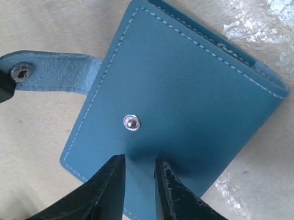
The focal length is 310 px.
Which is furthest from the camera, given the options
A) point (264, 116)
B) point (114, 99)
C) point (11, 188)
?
point (11, 188)

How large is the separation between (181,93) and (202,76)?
12 millimetres

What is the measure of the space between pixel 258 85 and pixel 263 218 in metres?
0.076

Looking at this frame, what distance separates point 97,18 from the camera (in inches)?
6.56

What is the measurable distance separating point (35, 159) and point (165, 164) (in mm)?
125

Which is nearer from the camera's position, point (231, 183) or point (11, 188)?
point (231, 183)

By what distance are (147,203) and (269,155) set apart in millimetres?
67

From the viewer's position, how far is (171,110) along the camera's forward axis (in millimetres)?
139

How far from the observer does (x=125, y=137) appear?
0.153 metres

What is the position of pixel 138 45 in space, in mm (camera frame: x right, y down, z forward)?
(-3, -29, 136)

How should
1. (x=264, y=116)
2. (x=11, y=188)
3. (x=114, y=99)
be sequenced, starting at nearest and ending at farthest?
(x=264, y=116)
(x=114, y=99)
(x=11, y=188)

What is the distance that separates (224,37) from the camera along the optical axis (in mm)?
140

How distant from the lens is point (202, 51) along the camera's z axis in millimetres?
127

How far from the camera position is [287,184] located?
14.6 cm

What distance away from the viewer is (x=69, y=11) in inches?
6.82

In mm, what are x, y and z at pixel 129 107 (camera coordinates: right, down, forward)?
(-8, -1, 147)

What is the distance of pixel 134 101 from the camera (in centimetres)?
14.5

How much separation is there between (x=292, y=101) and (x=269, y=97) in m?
0.020

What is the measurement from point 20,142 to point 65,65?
0.350 feet

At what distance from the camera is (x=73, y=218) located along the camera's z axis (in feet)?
0.251

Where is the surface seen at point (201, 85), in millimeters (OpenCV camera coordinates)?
(23, -10, 131)

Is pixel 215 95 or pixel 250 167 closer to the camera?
pixel 215 95
